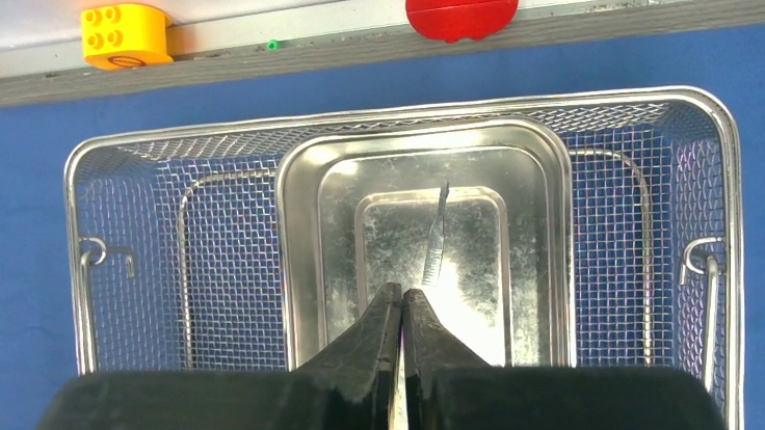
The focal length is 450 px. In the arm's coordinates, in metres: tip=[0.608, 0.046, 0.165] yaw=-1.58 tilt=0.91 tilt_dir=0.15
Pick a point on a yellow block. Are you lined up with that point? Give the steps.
Yellow block: at (122, 27)
Where the gripper would land if lowered straight down: (447, 275)
Error right in the image ≈ -0.223 m
Error up in the image ≈ 0.171 m
Image right, in the arm's axes = (cos(yaw), sin(yaw)) = (cos(-1.58), sin(-1.58)) = (-0.009, -1.000)
Image up, in the arm's axes = (-sin(yaw), cos(yaw)) = (1.000, -0.009)
Move = error right × image right + error up × image up = -0.223 × (-0.009, -1.000) + 0.171 × (1.000, -0.009) = (0.173, 0.221) m
Goal = tip + move = (0.608, 0.046) + (0.173, 0.221) = (0.781, 0.267) m
Distance to move = √(0.173² + 0.221²) = 0.281 m
Lined up (within 0.02 m)? 0.281 ≥ 0.02, so no
